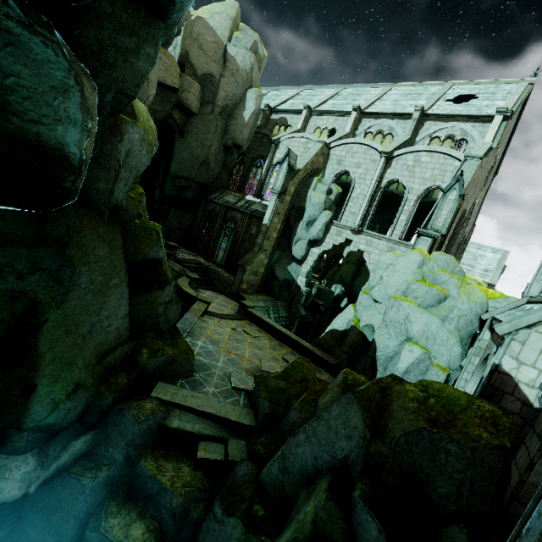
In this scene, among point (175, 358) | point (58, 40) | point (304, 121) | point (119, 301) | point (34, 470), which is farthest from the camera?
point (304, 121)

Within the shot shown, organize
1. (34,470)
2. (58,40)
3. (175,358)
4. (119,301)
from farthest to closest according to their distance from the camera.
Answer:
1. (175,358)
2. (119,301)
3. (34,470)
4. (58,40)

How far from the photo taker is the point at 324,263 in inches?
1636

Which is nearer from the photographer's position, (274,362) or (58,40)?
(58,40)

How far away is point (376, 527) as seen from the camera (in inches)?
181

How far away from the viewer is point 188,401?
30.0 feet

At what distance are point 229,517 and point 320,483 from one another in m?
2.29

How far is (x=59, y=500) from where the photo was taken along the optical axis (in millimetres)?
6984

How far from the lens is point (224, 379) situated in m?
11.3

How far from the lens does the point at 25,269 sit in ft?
21.3

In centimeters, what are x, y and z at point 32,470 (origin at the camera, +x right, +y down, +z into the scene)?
(-563, 471, 640)

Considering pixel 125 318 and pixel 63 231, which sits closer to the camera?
pixel 63 231

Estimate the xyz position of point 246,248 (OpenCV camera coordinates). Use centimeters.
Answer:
(-226, -203, 2450)

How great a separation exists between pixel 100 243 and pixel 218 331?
9141mm

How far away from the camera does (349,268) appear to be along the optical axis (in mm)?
35906

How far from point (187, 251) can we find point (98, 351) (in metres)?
21.0

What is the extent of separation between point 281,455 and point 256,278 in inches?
699

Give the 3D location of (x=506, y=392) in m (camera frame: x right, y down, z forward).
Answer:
(5.39, 2.79, 6.21)

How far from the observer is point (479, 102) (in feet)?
75.7

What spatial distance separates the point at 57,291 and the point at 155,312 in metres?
3.81

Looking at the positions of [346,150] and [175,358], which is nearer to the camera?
[175,358]

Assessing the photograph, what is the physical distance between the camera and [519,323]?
6.14 meters

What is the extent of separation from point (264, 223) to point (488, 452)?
64.8 feet
